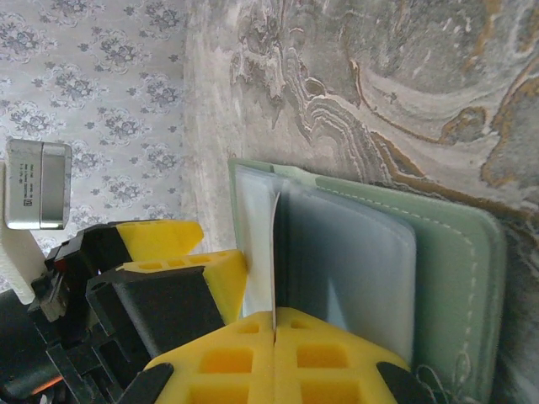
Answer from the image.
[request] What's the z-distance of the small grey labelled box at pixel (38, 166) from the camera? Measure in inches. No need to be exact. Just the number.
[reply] 6
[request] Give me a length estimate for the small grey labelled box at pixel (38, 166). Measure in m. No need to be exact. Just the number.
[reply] 0.04
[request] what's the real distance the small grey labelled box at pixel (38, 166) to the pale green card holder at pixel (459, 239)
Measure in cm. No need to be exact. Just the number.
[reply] 17
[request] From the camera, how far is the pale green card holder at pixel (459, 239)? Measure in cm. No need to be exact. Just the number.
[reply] 6
